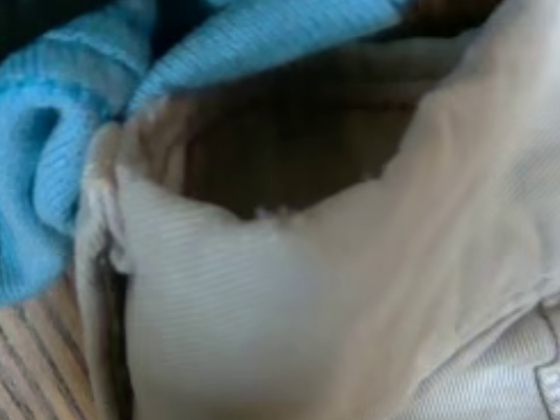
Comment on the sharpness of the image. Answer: Soft and somewhat blurry.
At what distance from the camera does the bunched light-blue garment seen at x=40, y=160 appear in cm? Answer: 7 cm
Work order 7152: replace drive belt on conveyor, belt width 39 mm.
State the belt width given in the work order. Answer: The belt width is 39 mm.
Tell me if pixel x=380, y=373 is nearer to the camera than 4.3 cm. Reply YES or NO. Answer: NO
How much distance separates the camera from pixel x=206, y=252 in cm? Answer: 7 cm
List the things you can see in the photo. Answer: A beige garment, a light-blue knitted fabric item and a wood-grain surface are in view.
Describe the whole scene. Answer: A beige ribbed garment fills most of the view, with a dark opening near the middle and visible seams at the lower right. Light-blue knitted fabric is bunched at the upper left, and a strip of brown wood-grain surface shows at the lower left.
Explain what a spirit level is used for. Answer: A spirit level is used to check whether a surface is perfectly horizontal or vertical.
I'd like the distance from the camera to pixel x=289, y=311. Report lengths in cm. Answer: 8 cm
